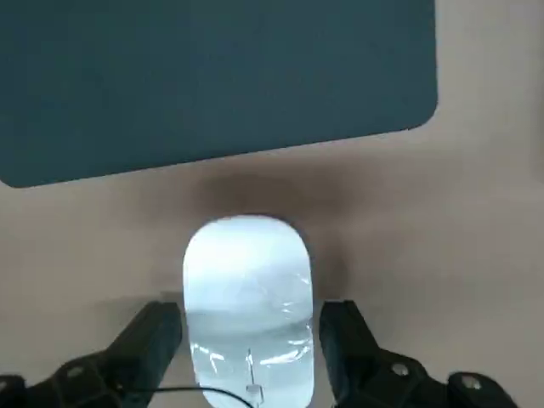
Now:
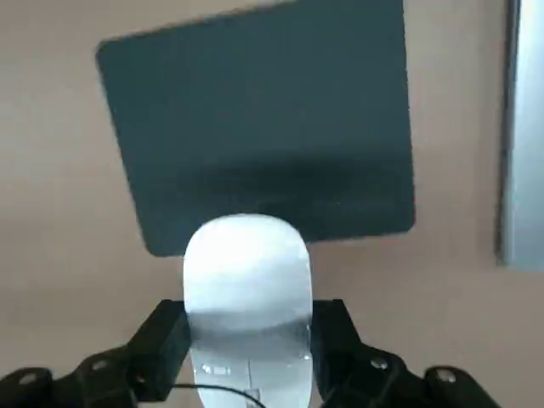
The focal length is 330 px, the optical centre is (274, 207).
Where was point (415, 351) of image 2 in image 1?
[433, 331]
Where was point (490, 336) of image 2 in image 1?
out of view
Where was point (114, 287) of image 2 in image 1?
out of view
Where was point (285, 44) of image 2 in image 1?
out of view
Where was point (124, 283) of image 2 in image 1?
out of view
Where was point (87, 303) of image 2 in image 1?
out of view
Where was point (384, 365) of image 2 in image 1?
on the gripper
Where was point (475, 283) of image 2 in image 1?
[532, 214]
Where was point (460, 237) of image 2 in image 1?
[510, 134]
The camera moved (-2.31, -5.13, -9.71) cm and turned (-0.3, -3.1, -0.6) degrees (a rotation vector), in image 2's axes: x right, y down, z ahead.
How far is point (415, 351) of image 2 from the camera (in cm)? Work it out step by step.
Match in image 1: (433, 331)
Lens distortion: small
With the camera's turn undone = (433, 331) rotated by (0.3, 3.1, 0.6) degrees = (454, 334)
Disparity in x = 454 − 415 = 39 px
Pixels from centre = 454 − 274 = 180 px
Depth = (focal length × move right − pixels from centre × move ahead) / disparity = (330 × (-2.31) − 180 × (-9.71)) / 39 = (-762.3 − (-1747.8)) / 39 = 985.5 / 39 = 25.3 cm
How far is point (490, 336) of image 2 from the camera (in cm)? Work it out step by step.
Match in image 1: out of view, so can't triangulate
Depth by eye ≈ 24.5 cm
